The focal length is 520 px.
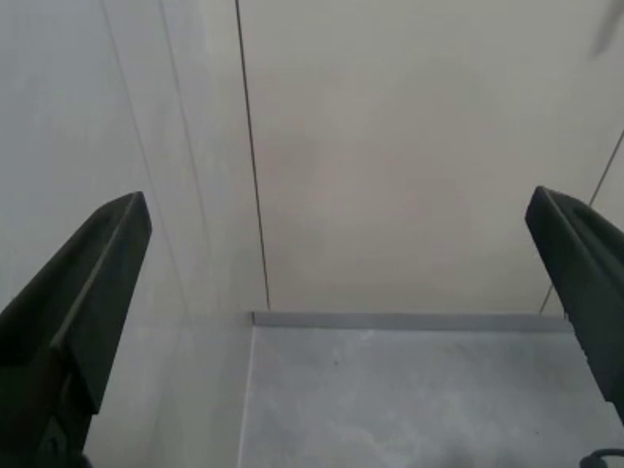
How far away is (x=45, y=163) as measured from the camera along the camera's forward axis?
195 mm

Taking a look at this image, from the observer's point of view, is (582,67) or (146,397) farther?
(582,67)

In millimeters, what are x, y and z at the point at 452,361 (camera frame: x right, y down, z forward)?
(219, 199, 808)

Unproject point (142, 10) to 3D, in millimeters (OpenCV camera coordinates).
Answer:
(-97, -128, 289)

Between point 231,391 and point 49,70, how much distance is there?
51.4 cm

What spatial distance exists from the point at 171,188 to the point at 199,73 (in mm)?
127

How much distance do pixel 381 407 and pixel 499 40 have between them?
530mm

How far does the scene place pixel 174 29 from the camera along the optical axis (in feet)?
1.147

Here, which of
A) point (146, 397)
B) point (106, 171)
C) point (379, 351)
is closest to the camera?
point (106, 171)

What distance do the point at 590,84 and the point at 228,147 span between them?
36.4 cm

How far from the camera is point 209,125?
464mm

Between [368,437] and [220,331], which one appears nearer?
[220,331]

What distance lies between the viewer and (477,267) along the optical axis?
68.0 cm

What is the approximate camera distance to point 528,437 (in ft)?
2.419

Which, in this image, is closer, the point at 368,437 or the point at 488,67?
the point at 488,67

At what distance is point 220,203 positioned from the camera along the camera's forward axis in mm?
519

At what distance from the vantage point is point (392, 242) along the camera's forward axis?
64.3 centimetres

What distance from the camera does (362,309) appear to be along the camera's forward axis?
733mm

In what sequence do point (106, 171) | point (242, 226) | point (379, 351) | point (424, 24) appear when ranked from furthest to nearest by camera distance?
point (379, 351) → point (242, 226) → point (424, 24) → point (106, 171)

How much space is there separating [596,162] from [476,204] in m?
0.134

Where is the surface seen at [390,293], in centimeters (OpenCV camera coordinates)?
(10.8, 8.1, 71.2)

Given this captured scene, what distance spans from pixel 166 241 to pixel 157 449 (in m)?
0.142

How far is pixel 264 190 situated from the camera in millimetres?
580
